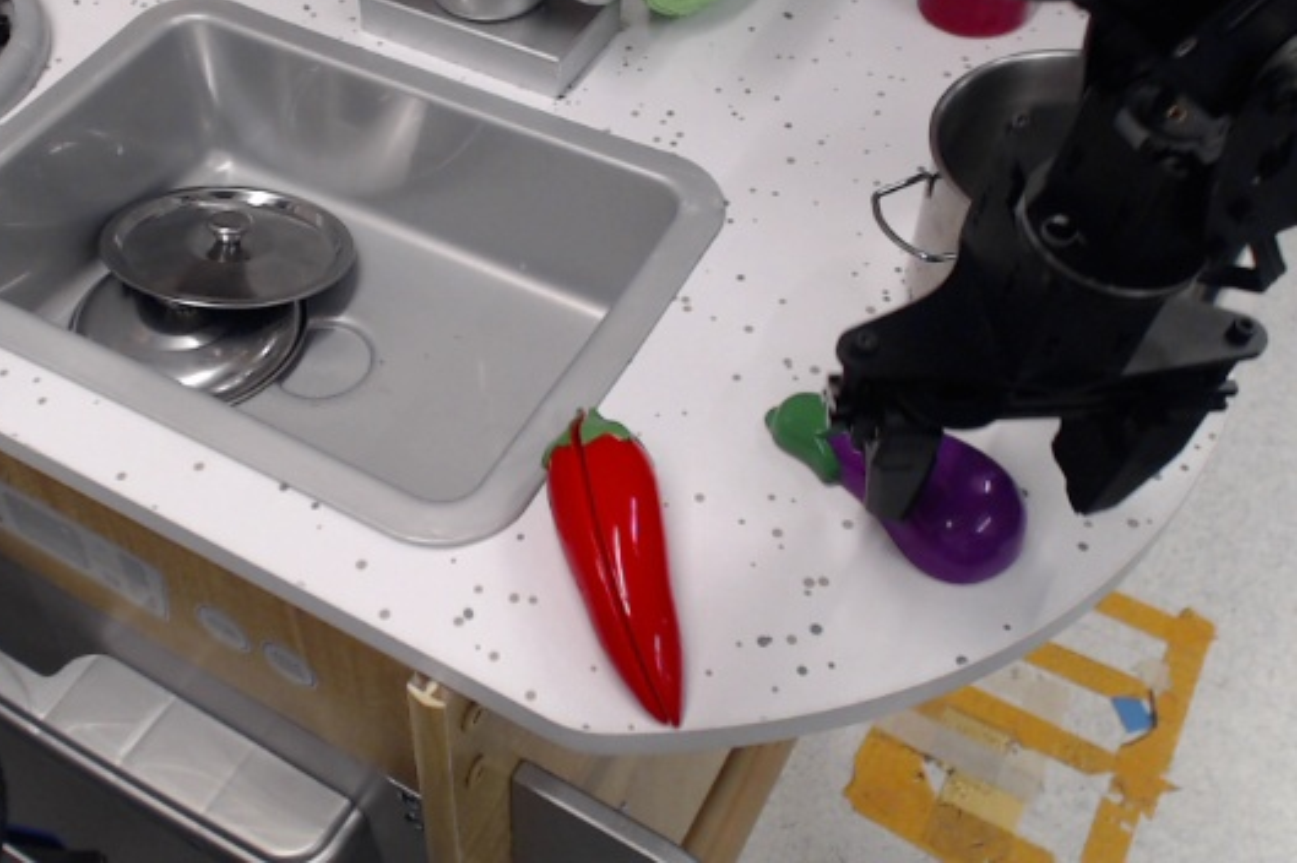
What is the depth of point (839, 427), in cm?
36.8
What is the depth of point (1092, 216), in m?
0.310
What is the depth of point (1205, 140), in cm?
28.5
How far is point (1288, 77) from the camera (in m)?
0.255
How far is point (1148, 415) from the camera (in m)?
0.362
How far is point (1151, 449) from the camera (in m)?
0.370
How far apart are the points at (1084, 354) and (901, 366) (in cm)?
4.1
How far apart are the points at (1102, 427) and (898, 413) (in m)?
0.068
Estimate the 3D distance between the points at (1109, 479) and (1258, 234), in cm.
10.4
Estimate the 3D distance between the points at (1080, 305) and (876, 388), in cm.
5.7
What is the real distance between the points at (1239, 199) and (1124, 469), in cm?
11.4
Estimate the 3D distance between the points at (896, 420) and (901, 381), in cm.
1.0
